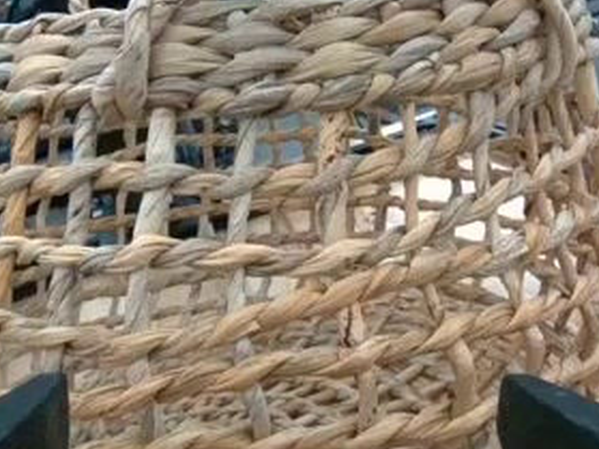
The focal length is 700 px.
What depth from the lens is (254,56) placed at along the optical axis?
153 millimetres

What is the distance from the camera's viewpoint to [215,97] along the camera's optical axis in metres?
0.152

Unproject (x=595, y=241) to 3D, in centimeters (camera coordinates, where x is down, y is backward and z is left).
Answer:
(0.5, -19.0, -7.7)

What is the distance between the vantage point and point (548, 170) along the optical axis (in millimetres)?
179

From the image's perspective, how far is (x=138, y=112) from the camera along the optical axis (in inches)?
6.29

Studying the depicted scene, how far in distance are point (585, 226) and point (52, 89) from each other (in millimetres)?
138

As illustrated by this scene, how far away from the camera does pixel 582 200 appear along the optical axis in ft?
0.609

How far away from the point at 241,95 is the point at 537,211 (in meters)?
0.080

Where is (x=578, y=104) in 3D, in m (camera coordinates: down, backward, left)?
(-0.030, -0.188, -0.070)

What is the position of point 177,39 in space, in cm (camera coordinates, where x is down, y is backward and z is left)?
(-4.0, -15.5, 2.7)

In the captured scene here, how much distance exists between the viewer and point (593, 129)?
0.188 m

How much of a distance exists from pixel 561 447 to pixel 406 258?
0.234ft

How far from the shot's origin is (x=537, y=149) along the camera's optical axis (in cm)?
18.1

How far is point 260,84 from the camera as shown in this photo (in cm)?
15.5

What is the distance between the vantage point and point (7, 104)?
17.2 centimetres
